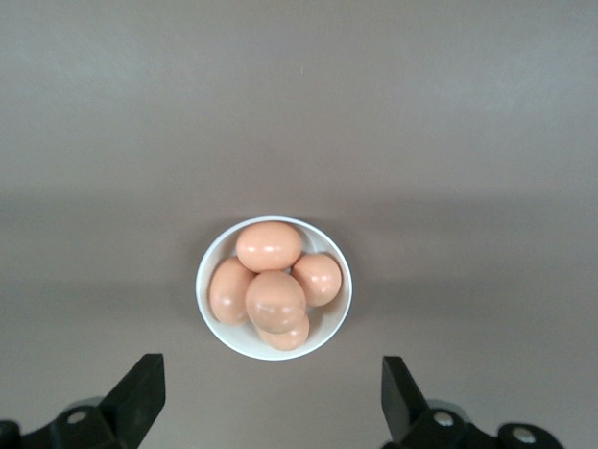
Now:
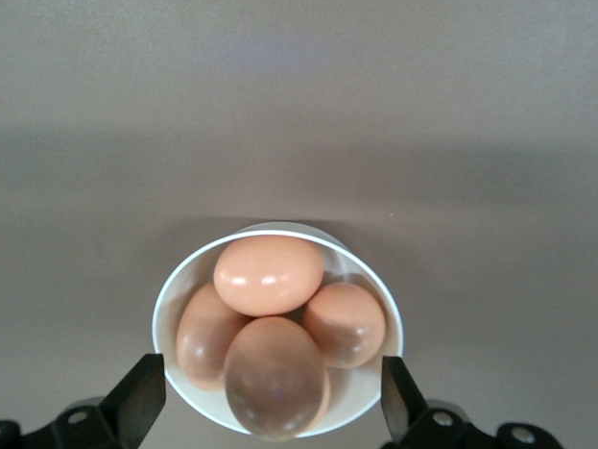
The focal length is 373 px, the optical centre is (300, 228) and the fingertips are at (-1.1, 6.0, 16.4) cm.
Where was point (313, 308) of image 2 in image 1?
[297, 268]
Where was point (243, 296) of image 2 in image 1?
[253, 259]
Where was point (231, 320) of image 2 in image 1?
[246, 276]
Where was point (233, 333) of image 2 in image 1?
[248, 284]
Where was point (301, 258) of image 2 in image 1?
[289, 235]
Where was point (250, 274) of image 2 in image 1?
[257, 245]
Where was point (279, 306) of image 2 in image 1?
[276, 265]
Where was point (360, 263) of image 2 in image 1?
[326, 239]
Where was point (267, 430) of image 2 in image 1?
[273, 343]
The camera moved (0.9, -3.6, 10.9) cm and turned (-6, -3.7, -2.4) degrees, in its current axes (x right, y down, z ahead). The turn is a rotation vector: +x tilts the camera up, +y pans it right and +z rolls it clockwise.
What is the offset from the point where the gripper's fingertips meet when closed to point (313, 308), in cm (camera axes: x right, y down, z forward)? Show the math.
Match in image 1: (297, 268)
Lens distortion: small
Corrected for the turn = (297, 268) rotated by (6, 3.7, 2.4) degrees = (320, 229)
Shift in y = 229 − 308 = -79 px
Pixels from centre = 229 − 228 = 1 px
Depth = (focal length × move down − pixels from centre × move ahead) ÷ shift = (373 × (-3.6) − 1 × 10.9) ÷ (-79) = (-1342.8 − 10.9) ÷ (-79) = -1353.7 ÷ (-79) = 17.1 cm
Right of the camera = (x − centre x) × depth ÷ focal length = (313 − 300) × 17.1 ÷ 373 = 0.6 cm
Down from the camera = (y − centre y) × depth ÷ focal length = (308 − 228) × 17.1 ÷ 373 = 3.7 cm
From the fingertips = (right, down, depth) − fingertips = (0.6, 3.7, 17.1) − (-1.1, 6.0, 16.4) = (1.7, -2.3, 0.7) cm
Is that point where the fingertips would close? no
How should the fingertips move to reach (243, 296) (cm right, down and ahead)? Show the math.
Match in image 1: (253, 259)
Lens distortion: small
Corrected for the turn = (253, 259) rotated by (6, 3.7, 2.4) degrees = (277, 218)
Shift in y = 218 − 296 = -78 px
Pixels from centre = 218 − 228 = -10 px
Depth = (focal length × move down − pixels from centre × move ahead) ÷ shift = (373 × (-3.6) − (-10) × 10.9) ÷ (-78) = (-1342.8 − (-109)) ÷ (-78) = -1233.8 ÷ (-78) = 15.8 cm
Right of the camera = (x − centre x) × depth ÷ focal length = (243 − 300) × 15.8 ÷ 373 = -2.4 cm
Down from the camera = (y − centre y) × depth ÷ focal length = (296 − 228) × 15.8 ÷ 373 = 2.9 cm
From the fingertips = (right, down, depth) − fingertips = (-2.4, 2.9, 15.8) − (-1.1, 6.0, 16.4) = (-1.3, -3.1, -0.6) cm
Is that point where the fingertips would close? no
